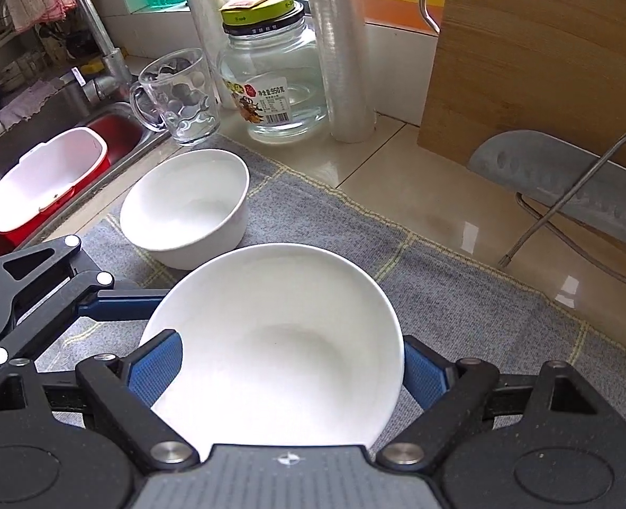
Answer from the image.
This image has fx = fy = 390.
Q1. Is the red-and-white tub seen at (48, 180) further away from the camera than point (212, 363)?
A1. yes

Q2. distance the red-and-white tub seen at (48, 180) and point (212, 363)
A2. 21.6 inches

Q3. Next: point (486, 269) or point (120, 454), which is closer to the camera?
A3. point (120, 454)

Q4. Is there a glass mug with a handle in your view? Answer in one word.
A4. Yes

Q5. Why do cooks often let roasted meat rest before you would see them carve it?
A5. So it keeps its juices.

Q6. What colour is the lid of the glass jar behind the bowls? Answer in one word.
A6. Green

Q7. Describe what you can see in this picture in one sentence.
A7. My gripper is around a large white bowl on a grey cloth on a kitchen counter, with a smaller white bowl, a glass mug and a glass jar behind it and a sink to the left.

